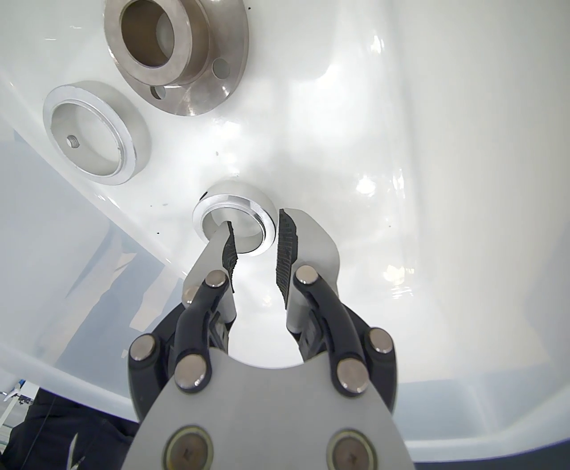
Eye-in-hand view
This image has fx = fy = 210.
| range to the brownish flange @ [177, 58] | 65mm |
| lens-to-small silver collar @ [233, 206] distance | 114mm |
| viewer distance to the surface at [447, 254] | 135mm |
